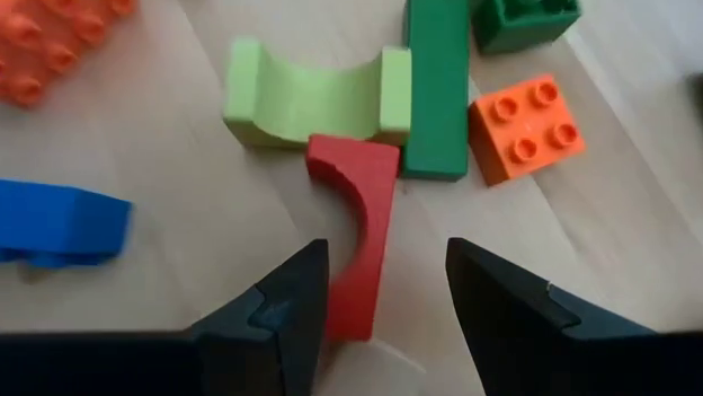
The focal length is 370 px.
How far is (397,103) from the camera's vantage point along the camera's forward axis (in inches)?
4.70

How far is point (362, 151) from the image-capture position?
11.7cm

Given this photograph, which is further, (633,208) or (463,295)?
(633,208)

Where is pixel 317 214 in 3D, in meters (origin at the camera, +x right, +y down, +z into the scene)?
(-0.013, 0.006, 0.141)

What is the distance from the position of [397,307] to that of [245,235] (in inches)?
2.50

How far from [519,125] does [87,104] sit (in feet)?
0.541

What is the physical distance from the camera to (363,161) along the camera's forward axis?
0.381 feet

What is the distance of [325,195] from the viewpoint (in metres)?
0.142

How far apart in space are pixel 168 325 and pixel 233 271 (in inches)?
1.17

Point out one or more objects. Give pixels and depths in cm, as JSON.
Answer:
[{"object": "red arched block", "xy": [359, 248], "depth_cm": 11.7}]

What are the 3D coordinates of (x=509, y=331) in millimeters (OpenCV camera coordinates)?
(32, 27, 72)

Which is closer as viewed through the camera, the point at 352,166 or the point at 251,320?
the point at 251,320

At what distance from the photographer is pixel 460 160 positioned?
0.434 ft

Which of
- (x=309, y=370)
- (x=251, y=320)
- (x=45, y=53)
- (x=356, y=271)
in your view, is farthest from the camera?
(x=45, y=53)

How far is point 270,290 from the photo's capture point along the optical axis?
7.2 cm

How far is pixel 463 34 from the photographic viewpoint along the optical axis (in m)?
0.140

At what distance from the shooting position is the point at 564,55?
0.158m

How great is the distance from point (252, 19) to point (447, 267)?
0.126 meters
